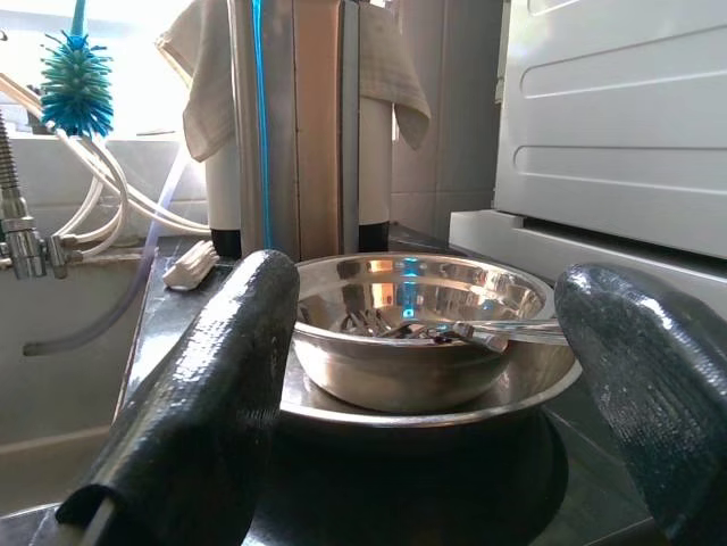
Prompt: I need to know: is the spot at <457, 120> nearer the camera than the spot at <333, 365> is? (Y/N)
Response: N

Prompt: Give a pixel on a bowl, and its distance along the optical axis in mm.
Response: <415, 324>, 259mm

